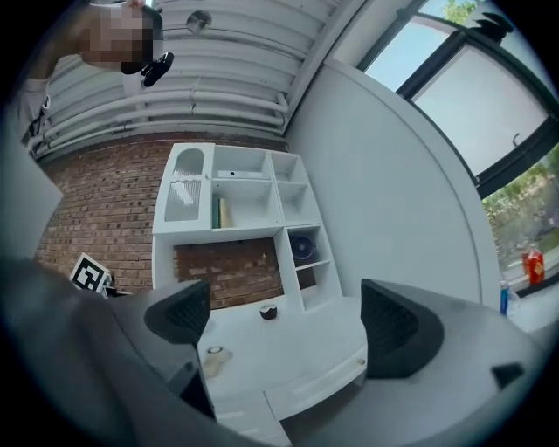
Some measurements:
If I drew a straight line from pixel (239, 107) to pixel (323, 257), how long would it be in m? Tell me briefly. About 1.814m.
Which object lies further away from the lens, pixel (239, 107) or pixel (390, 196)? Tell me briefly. Pixel (239, 107) is more distant.
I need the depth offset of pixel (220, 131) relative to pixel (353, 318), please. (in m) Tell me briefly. 0.943m, approximately.
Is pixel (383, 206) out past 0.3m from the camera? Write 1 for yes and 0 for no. 1
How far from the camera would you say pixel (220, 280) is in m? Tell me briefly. Estimated at 0.825m.
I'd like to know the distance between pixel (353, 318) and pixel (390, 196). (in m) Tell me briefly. Roughly 0.657m.
